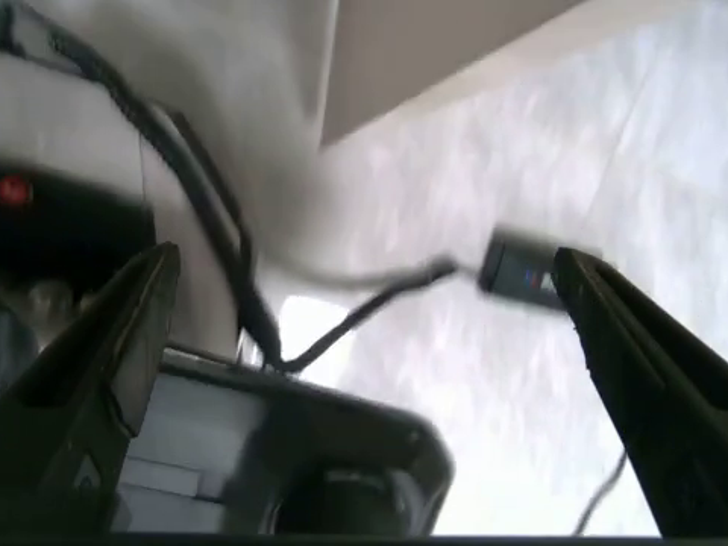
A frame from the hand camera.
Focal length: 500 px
> Work out how far the point at column 375, row 173 is from the camera's viewpoint. Tell me briefly.
75.6 cm.
> What's the distance between the point at column 618, row 496 and the point at column 496, row 219? Tell me briefly.
About 60.9 cm.
> Camera-to-point at column 308, row 228 range? Answer in a sentence.
The point at column 308, row 228 sits about 75.8 cm away.
> What is the depth value of the point at column 199, row 79? Answer in a sentence.
The point at column 199, row 79 sits about 68.8 cm away.
> Who is nearer to the camera, the point at column 618, row 496 or the point at column 622, row 197? Tell me briefly.
Should be the point at column 622, row 197.
> What distance is the point at column 496, row 219 from the camera at? Tell me briefly.
Roughly 80.5 cm.
> Please estimate how far the point at column 199, row 79 lies from the point at column 308, row 228. Tell me briefly.
Straight line: 26.3 cm.
> Measure the point at column 699, row 241 to the point at column 375, row 173, straight line. Tell me briefly.
Around 58.1 cm, point to point.
